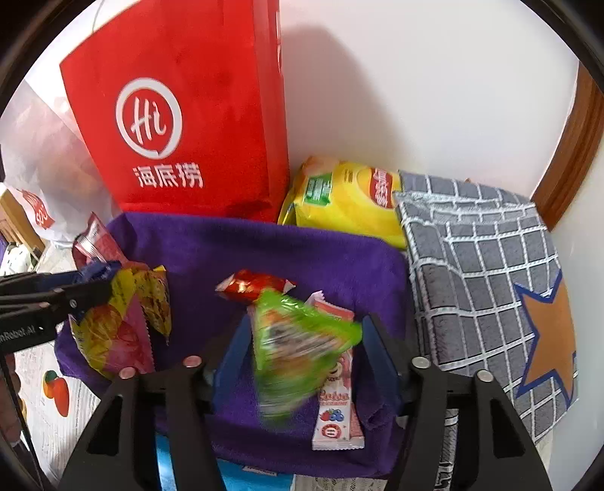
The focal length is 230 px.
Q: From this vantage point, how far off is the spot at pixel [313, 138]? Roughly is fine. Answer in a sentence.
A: Looking through the camera, the spot at pixel [313, 138] is about 0.27m away.
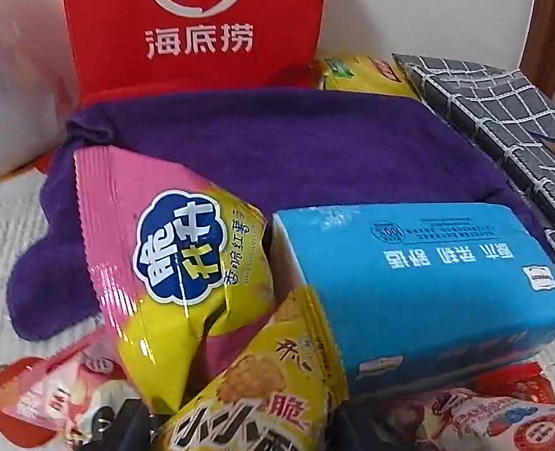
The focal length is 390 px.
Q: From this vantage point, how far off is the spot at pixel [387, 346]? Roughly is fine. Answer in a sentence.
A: Looking through the camera, the spot at pixel [387, 346] is about 0.13m away.
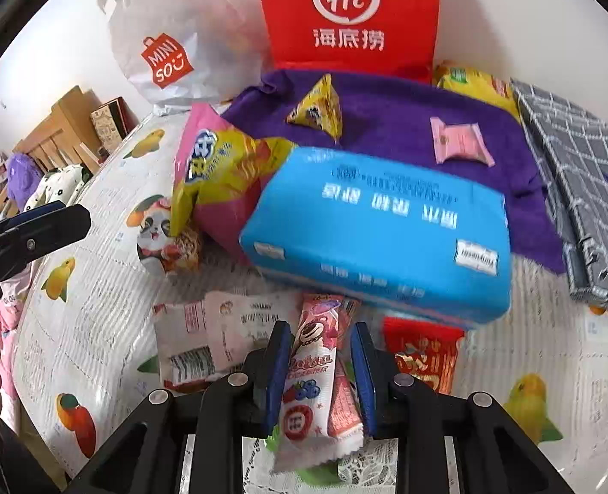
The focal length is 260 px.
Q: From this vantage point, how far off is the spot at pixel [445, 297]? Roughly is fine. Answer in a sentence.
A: Looking through the camera, the spot at pixel [445, 297] is about 0.12m away.
